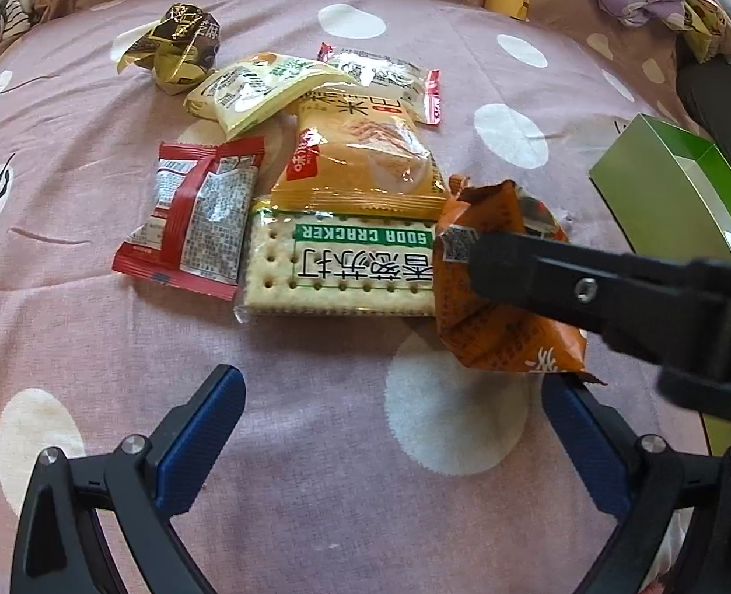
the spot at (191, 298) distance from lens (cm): 14
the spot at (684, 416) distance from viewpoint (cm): 15
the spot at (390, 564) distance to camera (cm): 11
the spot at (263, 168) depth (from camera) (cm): 18
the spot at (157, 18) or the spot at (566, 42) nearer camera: spot at (157, 18)
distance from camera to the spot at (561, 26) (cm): 40
